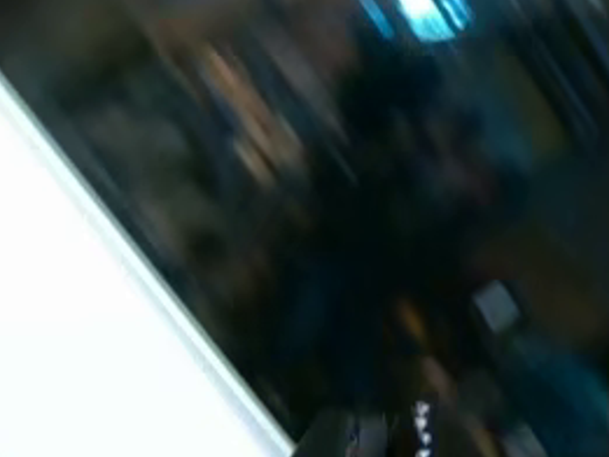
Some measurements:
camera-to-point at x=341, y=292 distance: 2.61 m.
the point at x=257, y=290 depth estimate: 2.60 m.
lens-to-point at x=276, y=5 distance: 2.51 m.
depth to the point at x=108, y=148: 2.56 m.
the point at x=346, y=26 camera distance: 2.58 m.
